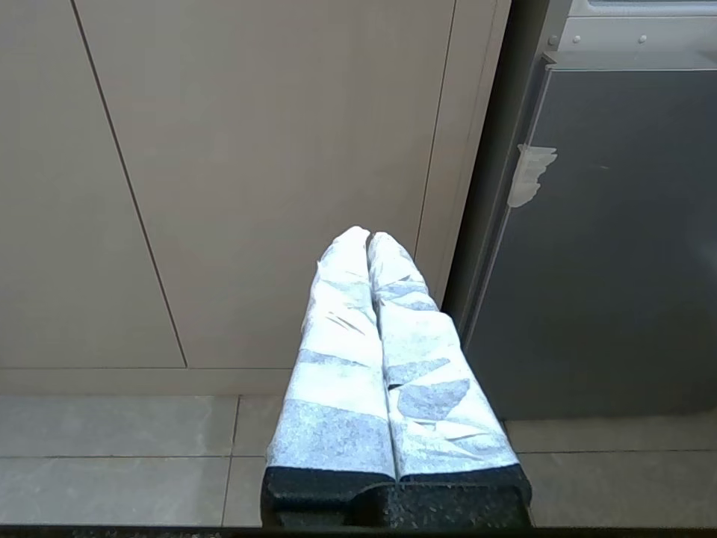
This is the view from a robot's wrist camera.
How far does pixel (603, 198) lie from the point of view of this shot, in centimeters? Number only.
71.5
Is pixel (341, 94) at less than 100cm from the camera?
Yep.
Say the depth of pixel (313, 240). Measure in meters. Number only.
0.837
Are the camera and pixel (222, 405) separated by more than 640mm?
Yep.
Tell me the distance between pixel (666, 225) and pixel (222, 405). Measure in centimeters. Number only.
92.4
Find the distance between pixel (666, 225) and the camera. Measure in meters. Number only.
0.758
